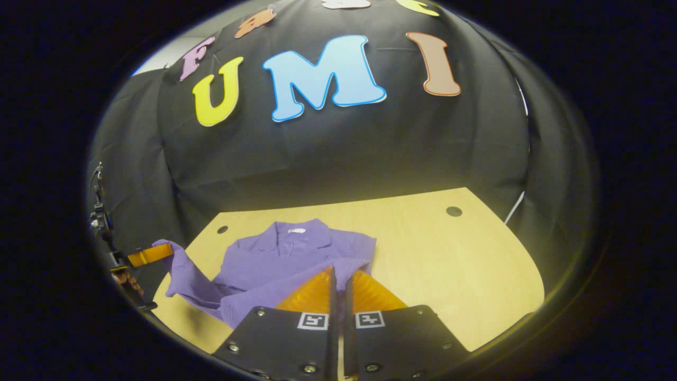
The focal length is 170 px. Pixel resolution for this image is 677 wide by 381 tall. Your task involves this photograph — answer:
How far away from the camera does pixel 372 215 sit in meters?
0.51

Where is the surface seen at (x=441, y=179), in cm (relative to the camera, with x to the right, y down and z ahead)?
(36.4, -6.4, 52.9)

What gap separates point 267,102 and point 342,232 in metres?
0.50

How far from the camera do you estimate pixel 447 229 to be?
1.244 ft

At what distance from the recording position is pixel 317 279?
11.8 centimetres

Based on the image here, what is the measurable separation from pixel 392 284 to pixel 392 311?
0.858 feet

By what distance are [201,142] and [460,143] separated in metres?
1.00

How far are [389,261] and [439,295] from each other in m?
0.15

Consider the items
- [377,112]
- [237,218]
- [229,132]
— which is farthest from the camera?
[237,218]

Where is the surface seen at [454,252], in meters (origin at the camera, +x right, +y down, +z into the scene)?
(0.267, 0.151, 0.308)

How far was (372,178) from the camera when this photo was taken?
541mm

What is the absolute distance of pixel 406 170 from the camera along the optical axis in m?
0.52

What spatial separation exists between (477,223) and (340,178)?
0.46 meters

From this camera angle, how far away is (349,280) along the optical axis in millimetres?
116

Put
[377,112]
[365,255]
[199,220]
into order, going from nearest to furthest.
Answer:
[365,255]
[377,112]
[199,220]

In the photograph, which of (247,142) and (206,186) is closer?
(247,142)

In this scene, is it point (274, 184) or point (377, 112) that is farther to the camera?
point (274, 184)

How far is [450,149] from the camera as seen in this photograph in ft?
1.52

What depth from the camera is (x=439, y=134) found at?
43.9 centimetres

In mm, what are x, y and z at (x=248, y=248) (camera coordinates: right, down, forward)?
(-270, 182, 430)

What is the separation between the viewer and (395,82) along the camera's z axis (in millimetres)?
358

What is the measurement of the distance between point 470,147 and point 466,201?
0.22 meters

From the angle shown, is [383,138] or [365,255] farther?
[383,138]
